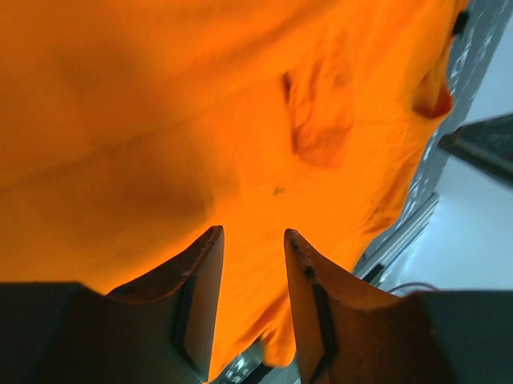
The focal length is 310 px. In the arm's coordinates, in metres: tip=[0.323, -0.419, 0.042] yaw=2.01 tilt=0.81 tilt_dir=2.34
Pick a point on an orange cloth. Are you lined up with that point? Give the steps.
Orange cloth: pixel (161, 120)
Going straight down, the gripper lands at: (221, 212)
Offset right in the picture ≈ -0.026 m
Offset up in the picture ≈ 0.058 m
Picture right, in the arm's axes = (cos(yaw), sin(yaw)) = (cos(2.01), sin(2.01)) = (-0.425, 0.905)
Picture up, in the arm's axes = (-sin(yaw), cos(yaw)) = (-0.905, -0.425)
Move = offset right × picture right + offset up × picture up = -0.026 × (-0.425, 0.905) + 0.058 × (-0.905, -0.425) = (-0.041, -0.048) m
New position = tip + move = (0.323, -0.419) + (-0.041, -0.048) = (0.282, -0.467) m
Distance to move = √((-0.041)² + (-0.048)²) = 0.063 m
Lined up (within 0.02 m)? 0.063 ≥ 0.02, so no
